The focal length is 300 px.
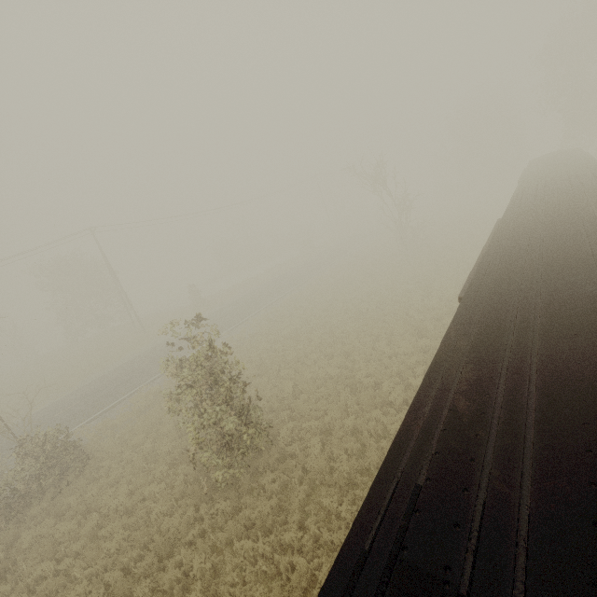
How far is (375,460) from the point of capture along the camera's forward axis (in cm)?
934

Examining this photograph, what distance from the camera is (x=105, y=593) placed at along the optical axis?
8172 millimetres

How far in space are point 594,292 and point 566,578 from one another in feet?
14.9

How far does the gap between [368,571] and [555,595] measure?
4.04 feet

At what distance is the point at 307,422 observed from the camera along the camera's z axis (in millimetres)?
11391

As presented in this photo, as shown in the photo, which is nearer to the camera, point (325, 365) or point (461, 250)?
point (325, 365)

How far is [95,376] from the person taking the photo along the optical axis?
25.4 meters

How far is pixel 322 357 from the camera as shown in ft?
53.6

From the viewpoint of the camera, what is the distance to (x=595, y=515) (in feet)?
7.11

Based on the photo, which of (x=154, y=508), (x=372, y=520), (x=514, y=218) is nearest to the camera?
(x=372, y=520)

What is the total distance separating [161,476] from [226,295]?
27.5 meters

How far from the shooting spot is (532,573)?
6.57ft

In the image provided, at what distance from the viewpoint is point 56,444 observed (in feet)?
43.0

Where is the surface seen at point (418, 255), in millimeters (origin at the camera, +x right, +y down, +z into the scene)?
(11413, -4130, 28422)

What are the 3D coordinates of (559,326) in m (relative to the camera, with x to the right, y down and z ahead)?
(3.72, 0.39, 4.26)

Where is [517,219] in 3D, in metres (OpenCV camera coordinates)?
(7.65, -2.76, 10.45)

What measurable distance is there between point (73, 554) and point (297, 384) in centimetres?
1001

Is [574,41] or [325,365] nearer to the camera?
[325,365]

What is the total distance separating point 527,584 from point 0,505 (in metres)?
17.5

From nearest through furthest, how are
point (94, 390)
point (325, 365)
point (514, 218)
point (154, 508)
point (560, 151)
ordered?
point (154, 508), point (514, 218), point (325, 365), point (94, 390), point (560, 151)

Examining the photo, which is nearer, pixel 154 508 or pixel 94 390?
pixel 154 508

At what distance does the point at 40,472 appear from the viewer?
12.6 m

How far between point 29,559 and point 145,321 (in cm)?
3093
